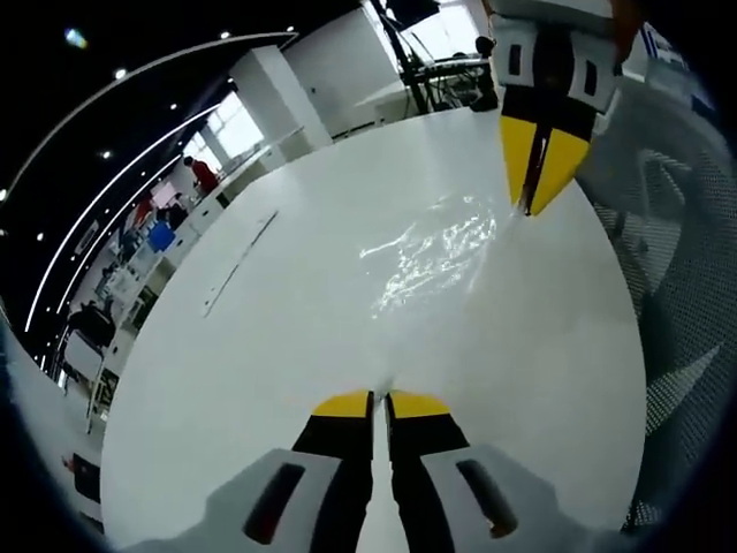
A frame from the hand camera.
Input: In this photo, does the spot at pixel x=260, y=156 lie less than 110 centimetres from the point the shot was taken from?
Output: No
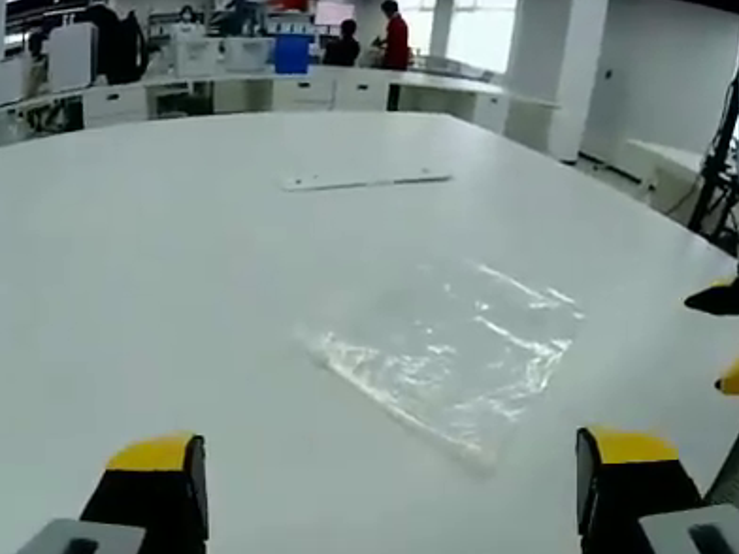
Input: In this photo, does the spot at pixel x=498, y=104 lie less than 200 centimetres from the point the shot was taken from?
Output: No
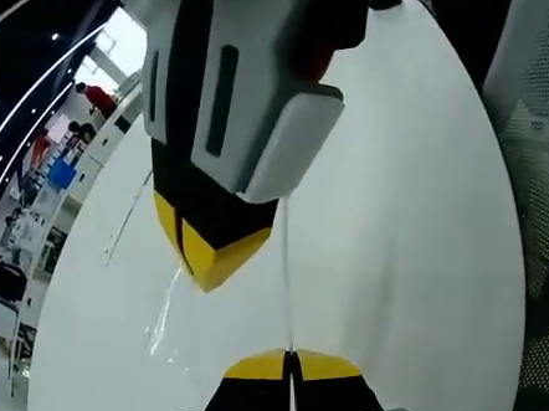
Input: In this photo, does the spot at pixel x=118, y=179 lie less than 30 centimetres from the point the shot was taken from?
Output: No
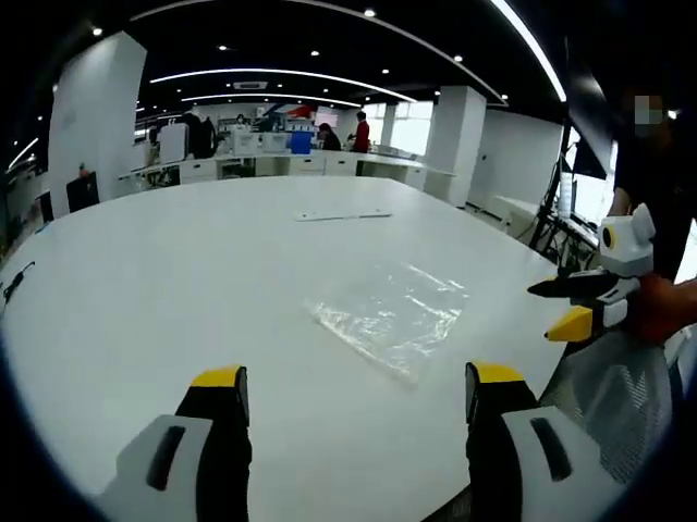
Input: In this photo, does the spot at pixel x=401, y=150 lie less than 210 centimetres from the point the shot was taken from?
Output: No
